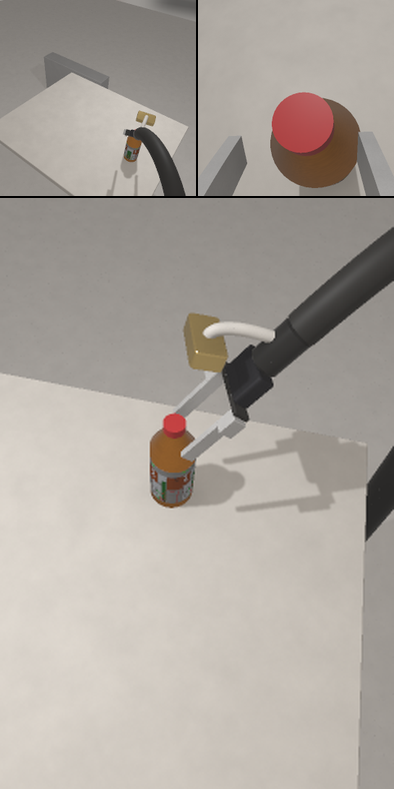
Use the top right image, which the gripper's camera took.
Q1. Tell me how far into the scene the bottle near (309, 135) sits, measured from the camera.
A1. Roughly 4.1 inches

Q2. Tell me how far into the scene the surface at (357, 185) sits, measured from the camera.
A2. Roughly 9.6 inches

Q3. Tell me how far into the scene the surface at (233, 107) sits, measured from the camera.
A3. Roughly 12.3 inches

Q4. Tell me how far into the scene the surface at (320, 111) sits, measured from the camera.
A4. Roughly 4.2 inches

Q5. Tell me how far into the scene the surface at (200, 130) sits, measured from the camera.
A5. Roughly 12.3 inches

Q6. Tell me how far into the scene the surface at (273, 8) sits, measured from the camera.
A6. Roughly 14.5 inches

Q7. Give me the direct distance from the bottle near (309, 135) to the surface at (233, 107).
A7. Roughly 9.0 inches

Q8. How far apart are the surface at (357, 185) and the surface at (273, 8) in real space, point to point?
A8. Roughly 12.1 inches

